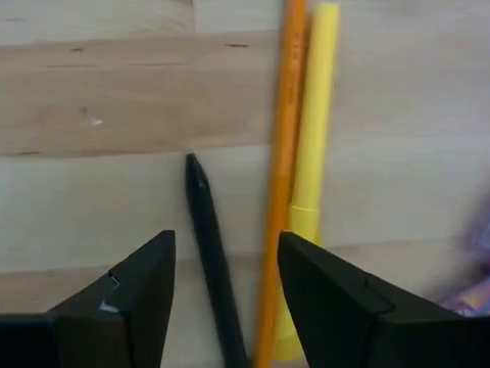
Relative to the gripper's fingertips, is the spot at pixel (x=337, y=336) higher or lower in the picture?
lower
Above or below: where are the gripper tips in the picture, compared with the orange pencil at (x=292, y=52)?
below
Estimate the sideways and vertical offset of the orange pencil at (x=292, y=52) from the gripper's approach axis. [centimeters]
2.4 right; 6.1 up
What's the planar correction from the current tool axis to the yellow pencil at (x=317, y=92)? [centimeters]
3.4 right; 4.7 up
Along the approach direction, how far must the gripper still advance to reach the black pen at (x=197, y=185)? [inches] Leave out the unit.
0.8
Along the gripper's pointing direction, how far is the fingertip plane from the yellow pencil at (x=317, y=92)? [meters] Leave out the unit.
0.028
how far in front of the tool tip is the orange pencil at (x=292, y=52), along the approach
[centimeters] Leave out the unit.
3.2
